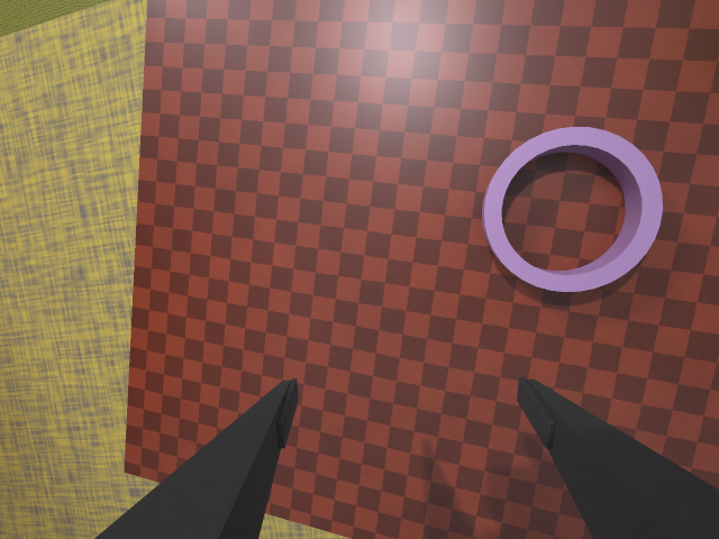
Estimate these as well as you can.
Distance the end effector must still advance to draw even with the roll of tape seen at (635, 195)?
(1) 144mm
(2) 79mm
(1)
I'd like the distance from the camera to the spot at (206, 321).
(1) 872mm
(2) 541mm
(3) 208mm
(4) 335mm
(4)
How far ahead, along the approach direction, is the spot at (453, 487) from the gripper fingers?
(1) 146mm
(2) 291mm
(1)
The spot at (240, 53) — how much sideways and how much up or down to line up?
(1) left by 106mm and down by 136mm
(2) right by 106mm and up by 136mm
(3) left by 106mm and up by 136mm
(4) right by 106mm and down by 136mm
(3)
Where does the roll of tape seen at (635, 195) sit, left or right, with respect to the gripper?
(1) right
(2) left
(1)
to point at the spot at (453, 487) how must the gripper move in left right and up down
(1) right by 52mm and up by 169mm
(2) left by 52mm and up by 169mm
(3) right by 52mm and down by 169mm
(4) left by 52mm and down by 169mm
(3)
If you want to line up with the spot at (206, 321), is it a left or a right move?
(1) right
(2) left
(2)
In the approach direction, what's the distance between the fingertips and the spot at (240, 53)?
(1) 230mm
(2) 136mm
(1)
